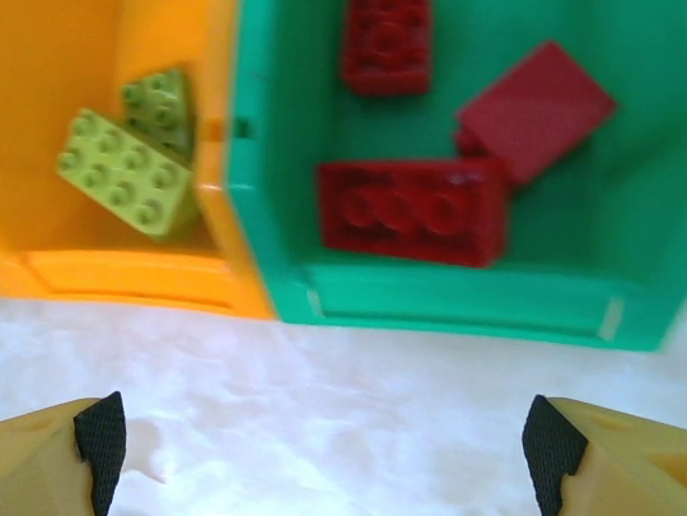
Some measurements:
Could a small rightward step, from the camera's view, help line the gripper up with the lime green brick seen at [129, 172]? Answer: no
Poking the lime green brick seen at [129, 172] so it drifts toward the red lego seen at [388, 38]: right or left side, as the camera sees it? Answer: left
